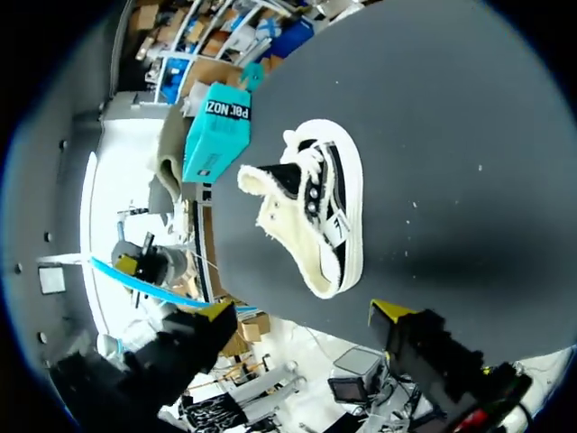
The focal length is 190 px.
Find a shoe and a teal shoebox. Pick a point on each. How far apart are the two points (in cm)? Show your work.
Shoe: pixel (311, 207), depth ≈ 20.4 cm
Teal shoebox: pixel (219, 134), depth ≈ 42.5 cm
Difference across the image ≈ 32.5 cm
Depth difference = 42.5 − 20.4 = 22.1 cm
Total distance = √(difference across the image² + depth difference²) = √(32.5² + 22.1²) = 39.3 cm
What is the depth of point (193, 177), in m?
0.633
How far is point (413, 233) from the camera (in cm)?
19.7
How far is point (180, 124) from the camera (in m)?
1.529
